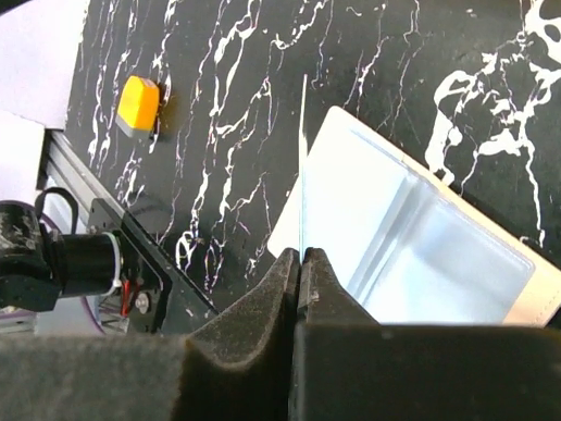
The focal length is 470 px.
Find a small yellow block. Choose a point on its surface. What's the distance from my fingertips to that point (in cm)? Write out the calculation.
Where the fingertips would meet: at (300, 258), depth ≈ 14.9 cm
Small yellow block: at (137, 110), depth ≈ 43.5 cm
Ahead = object depth - fingertip depth = 43.5 - 14.9 = 28.6 cm
Right of the fingertips ≈ -16.6 cm
Down from the fingertips ≈ -10.3 cm
Straight-line distance = √(ahead² + right² + down²) = √(28.6² + (-16.6)² + (-10.3)²) = 34.6 cm
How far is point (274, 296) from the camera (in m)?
0.099
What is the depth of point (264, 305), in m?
0.094
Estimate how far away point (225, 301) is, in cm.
35.6
